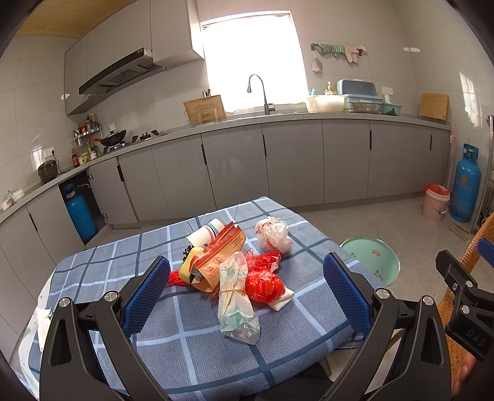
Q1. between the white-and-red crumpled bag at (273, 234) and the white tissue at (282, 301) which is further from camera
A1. The white-and-red crumpled bag

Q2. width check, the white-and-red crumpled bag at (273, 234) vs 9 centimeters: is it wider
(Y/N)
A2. N

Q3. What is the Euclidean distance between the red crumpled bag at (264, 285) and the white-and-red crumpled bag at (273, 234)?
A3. 14 centimeters

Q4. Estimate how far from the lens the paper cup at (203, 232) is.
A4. 43 centimeters

